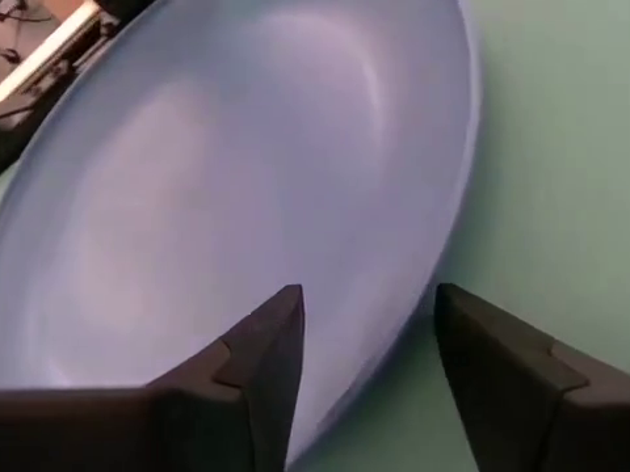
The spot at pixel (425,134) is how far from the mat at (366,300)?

5.2 cm

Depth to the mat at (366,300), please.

11.4 cm

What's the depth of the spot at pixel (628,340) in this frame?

7.1 cm

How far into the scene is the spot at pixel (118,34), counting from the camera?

25.6 cm

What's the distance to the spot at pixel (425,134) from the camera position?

12.5 cm

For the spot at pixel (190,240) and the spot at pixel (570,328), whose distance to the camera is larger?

the spot at pixel (190,240)

